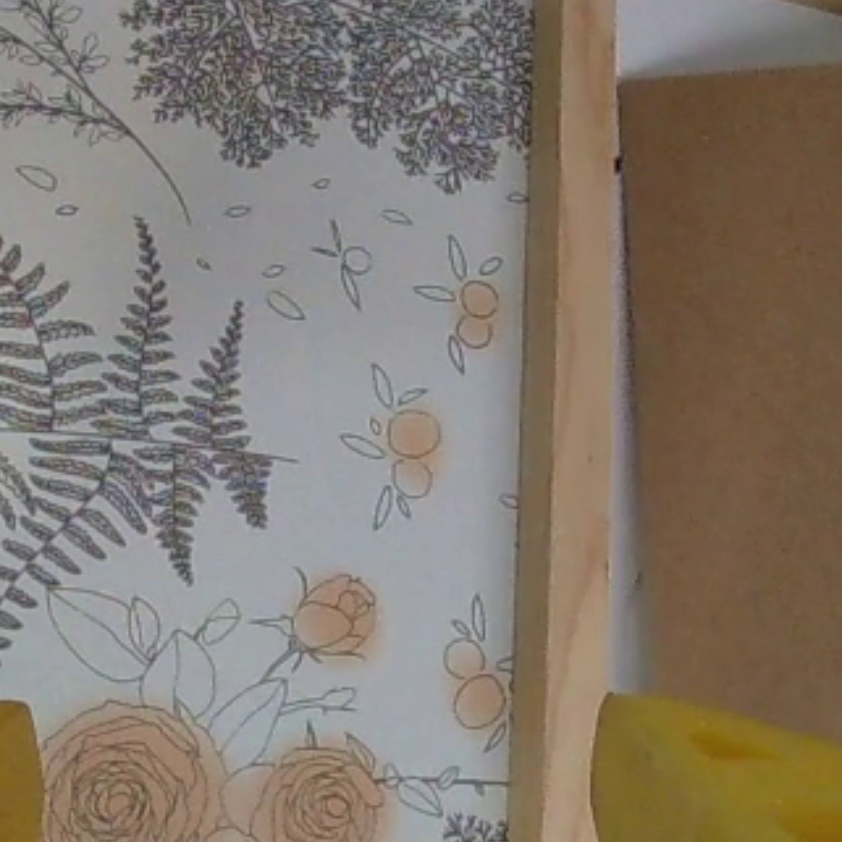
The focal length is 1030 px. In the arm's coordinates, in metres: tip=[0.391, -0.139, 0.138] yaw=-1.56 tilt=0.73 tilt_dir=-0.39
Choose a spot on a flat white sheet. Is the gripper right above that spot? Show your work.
Flat white sheet: pixel (683, 17)
Going straight down, the gripper lands at: (122, 663)
Gap right in the picture ≈ 0.148 m
Gap up in the picture ≈ 0.163 m
Picture right, in the arm's axes = (cos(yaw), sin(yaw)) = (cos(-1.56), sin(-1.56)) = (0.011, -1.000)
Picture up, in the arm's axes = (-sin(yaw), cos(yaw)) = (1.000, 0.011)
Move = gap right · picture right + gap up · picture up = 0.148 · (0.011, -1.000) + 0.163 · (1.000, 0.011) = (0.165, -0.146) m
Goal = tip + move = (0.391, -0.139) + (0.165, -0.146) = (0.556, -0.285) m
Distance to move = √(0.165² + (-0.146)²) = 0.220 m
Lined up (within 0.02 m)? 0.220 ≥ 0.02, so no
